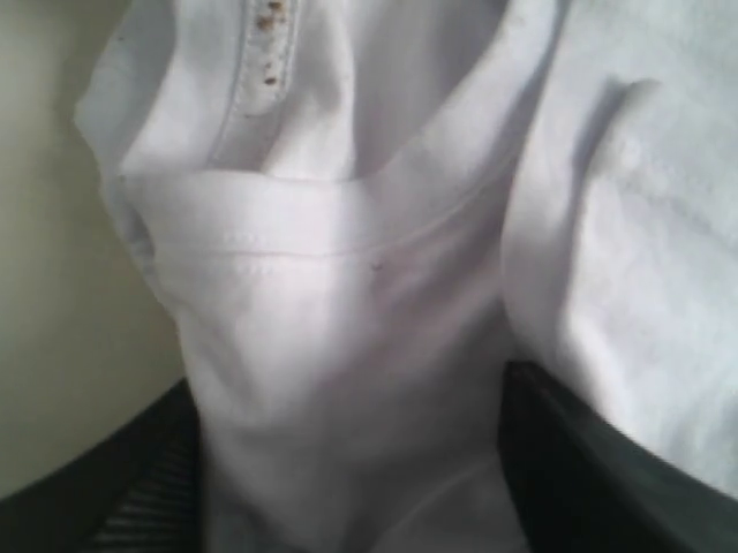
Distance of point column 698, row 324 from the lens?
109 mm.
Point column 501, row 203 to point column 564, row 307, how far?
22 mm.
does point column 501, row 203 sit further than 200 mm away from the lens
No.
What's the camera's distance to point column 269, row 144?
109 mm.
